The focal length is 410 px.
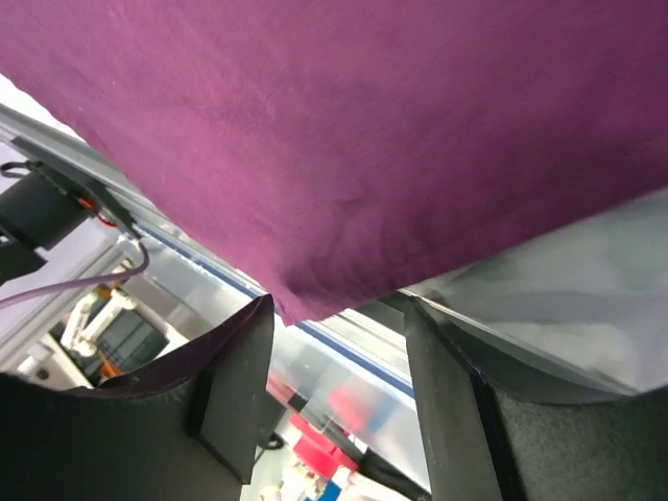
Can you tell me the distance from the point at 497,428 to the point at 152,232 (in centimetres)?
34.8

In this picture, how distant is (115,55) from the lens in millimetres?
126

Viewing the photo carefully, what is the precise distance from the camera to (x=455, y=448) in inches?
3.31

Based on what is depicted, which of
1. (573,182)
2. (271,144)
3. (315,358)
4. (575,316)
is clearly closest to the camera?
(573,182)

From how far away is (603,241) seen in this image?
2.60 inches

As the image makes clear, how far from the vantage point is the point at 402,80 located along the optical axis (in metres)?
0.066

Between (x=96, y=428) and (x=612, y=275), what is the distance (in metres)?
0.081

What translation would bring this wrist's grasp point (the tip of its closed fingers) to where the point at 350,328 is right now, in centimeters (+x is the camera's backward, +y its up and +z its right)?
(-4.9, -1.6, 0.5)

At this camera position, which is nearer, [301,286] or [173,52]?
[173,52]

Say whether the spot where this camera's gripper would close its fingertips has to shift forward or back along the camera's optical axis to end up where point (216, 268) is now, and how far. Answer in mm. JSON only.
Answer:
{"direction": "forward", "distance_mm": 155}

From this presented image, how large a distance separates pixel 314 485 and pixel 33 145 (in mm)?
876

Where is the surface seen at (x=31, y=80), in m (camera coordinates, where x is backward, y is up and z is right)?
(-0.204, 0.088, -0.156)

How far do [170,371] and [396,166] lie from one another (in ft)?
0.200

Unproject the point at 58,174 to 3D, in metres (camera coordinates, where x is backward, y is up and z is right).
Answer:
(-0.371, 0.075, -0.260)

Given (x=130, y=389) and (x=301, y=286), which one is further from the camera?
(x=301, y=286)

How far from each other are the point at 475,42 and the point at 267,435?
2604 millimetres

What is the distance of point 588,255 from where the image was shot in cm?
7.0

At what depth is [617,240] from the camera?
0.064m

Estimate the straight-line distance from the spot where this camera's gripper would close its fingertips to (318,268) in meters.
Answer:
0.016

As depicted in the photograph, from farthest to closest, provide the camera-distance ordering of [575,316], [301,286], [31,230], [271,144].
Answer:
[31,230] → [301,286] → [271,144] → [575,316]

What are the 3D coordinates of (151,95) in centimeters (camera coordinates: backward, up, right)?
(-13.2, 5.3, -6.2)

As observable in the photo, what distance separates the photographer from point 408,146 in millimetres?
77

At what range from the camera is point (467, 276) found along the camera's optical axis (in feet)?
0.331

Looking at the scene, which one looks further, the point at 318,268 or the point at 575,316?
the point at 318,268

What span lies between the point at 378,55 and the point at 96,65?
125 mm

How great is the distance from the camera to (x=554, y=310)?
0.290 feet

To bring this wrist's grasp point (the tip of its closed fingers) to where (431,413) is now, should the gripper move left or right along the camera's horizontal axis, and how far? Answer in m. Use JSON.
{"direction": "right", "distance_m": 0.025}
